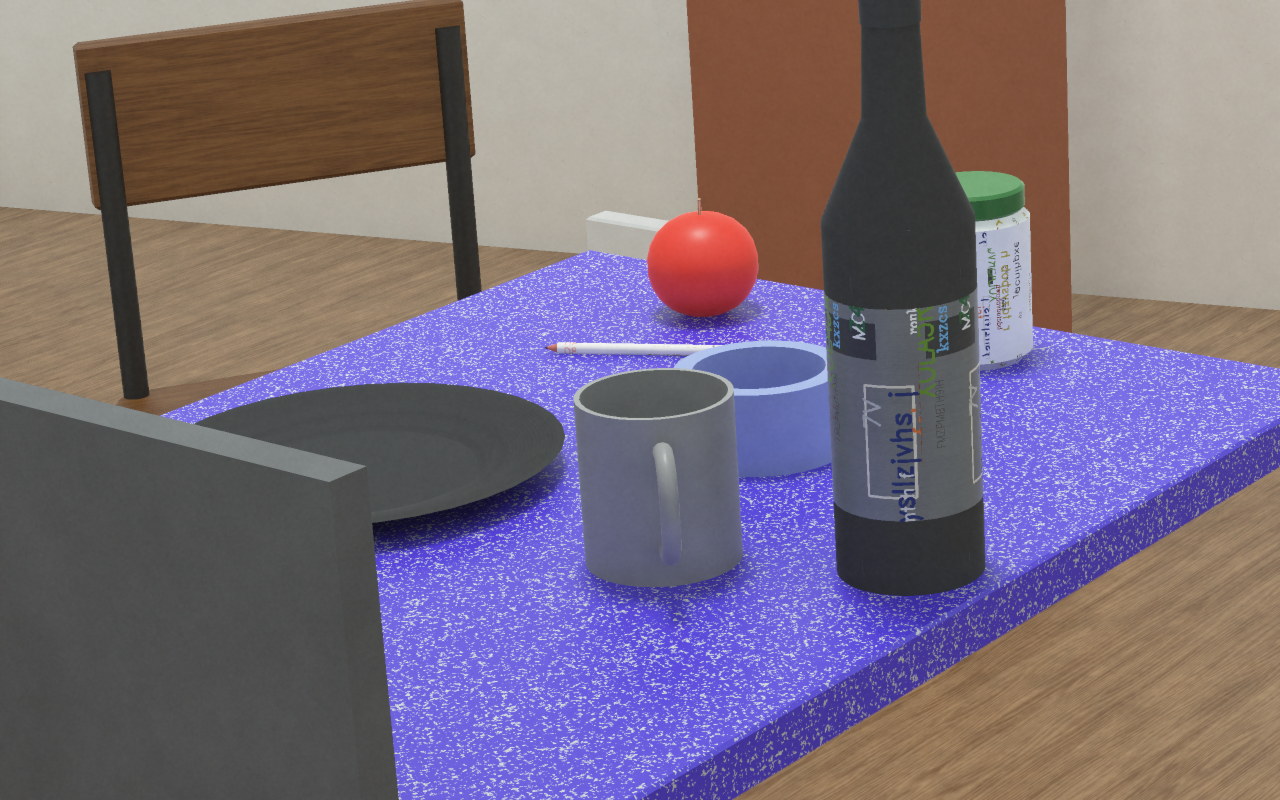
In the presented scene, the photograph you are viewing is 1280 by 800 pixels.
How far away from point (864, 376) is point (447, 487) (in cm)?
30.9

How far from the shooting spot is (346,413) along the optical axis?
1863 mm

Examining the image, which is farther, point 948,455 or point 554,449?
point 554,449

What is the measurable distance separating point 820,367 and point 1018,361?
0.173m

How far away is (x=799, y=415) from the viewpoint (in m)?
1.737

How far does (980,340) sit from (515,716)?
1.739 ft

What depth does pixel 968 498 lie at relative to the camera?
1565mm

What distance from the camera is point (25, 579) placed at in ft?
4.337

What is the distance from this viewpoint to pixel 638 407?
1.652 m

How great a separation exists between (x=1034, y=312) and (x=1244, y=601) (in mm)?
589

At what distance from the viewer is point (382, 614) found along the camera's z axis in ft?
5.213

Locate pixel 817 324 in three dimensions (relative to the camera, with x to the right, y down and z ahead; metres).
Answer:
(0.113, -0.048, 2.004)

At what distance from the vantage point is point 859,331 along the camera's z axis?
1.531m

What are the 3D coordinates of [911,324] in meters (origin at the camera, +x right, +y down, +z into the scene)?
(0.132, -0.037, 1.522)

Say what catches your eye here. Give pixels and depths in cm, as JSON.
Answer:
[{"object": "pen", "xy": [627, 349], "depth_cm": 196.5}]

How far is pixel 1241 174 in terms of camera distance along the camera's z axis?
4898 mm

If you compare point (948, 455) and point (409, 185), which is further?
point (409, 185)

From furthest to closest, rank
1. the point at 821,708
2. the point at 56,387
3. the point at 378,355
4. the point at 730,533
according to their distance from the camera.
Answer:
1. the point at 56,387
2. the point at 378,355
3. the point at 730,533
4. the point at 821,708
